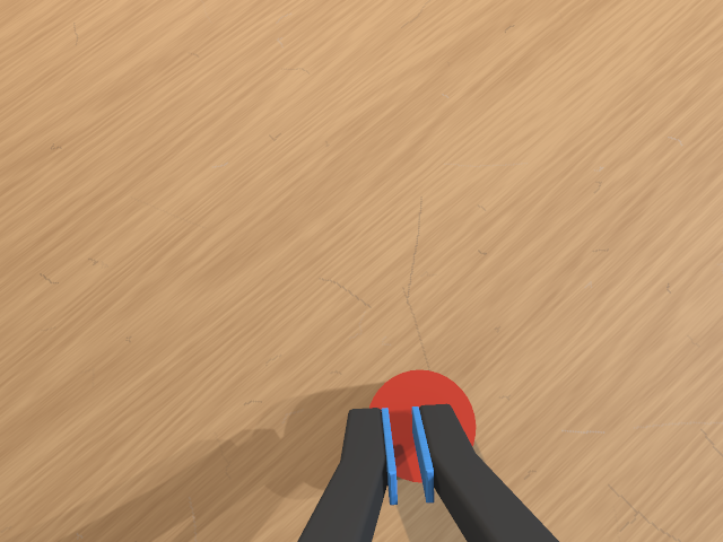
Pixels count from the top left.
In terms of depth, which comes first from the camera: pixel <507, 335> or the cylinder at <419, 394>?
The cylinder at <419, 394> is closer.

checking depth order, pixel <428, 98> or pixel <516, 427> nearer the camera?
Pixel <516, 427> is closer to the camera.

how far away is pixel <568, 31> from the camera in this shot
Roughly 242 millimetres.

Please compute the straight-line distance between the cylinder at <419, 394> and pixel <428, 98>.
roughly 126 millimetres

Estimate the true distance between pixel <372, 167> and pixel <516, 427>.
Looks like 113 millimetres.

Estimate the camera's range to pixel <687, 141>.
Depth: 226 millimetres.

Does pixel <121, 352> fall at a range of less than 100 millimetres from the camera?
no

